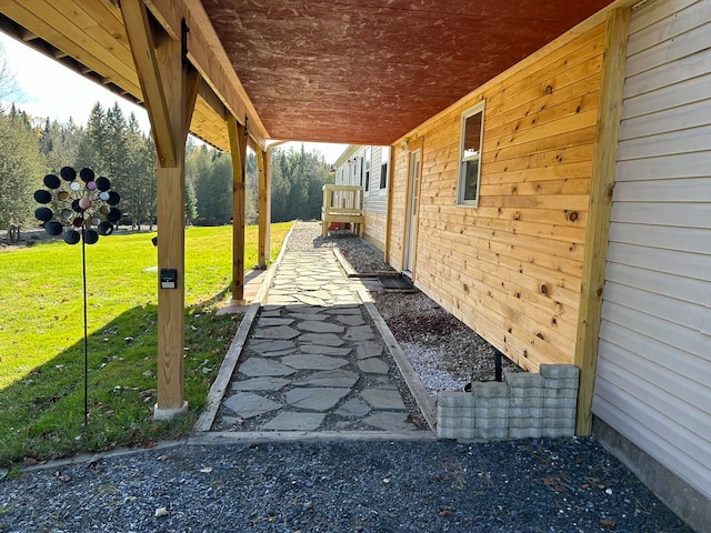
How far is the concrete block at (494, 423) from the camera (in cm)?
284.4
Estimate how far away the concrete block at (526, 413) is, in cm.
285.9
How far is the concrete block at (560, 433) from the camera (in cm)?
286.1
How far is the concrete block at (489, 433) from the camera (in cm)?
284.4
